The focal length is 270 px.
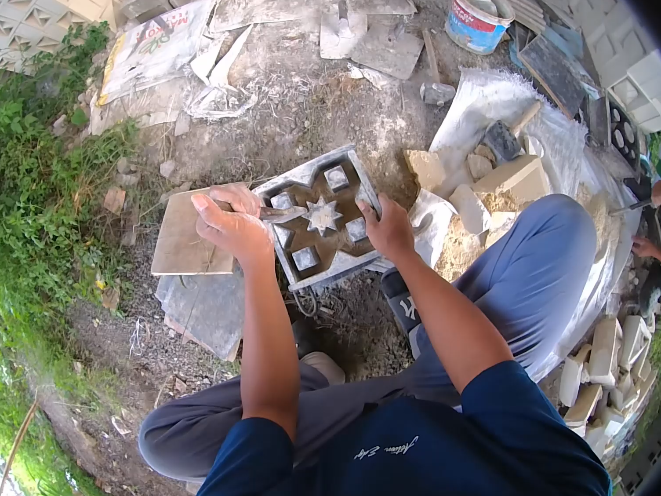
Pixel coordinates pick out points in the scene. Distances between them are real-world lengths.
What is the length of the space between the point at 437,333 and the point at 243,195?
314mm

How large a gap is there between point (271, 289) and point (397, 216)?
276 mm

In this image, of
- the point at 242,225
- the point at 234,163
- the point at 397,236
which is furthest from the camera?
the point at 234,163

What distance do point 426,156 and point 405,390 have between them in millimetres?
516

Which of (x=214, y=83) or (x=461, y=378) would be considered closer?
(x=461, y=378)

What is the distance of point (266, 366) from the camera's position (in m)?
0.328

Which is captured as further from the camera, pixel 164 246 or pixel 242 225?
pixel 164 246

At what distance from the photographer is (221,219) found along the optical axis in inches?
10.01

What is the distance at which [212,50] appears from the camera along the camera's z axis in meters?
0.638

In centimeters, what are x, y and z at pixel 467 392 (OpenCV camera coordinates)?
(16.5, 16.4, 25.4)

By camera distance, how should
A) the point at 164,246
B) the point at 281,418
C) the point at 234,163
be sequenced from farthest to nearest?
the point at 234,163
the point at 164,246
the point at 281,418

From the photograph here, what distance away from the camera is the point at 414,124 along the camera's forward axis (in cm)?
62.8

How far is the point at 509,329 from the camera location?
0.308 meters

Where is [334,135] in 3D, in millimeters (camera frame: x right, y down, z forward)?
(16, -287, 654)

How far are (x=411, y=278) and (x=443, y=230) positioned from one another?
0.754 ft

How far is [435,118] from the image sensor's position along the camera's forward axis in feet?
2.024

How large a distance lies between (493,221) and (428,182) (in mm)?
195

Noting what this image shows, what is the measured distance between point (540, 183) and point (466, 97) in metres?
0.285

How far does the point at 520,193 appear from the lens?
1.880 feet

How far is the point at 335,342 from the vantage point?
674 millimetres

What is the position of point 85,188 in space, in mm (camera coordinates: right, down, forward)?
(-847, -225, 638)

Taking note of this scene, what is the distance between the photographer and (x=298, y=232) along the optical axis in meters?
0.588

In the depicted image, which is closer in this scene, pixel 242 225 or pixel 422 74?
pixel 242 225
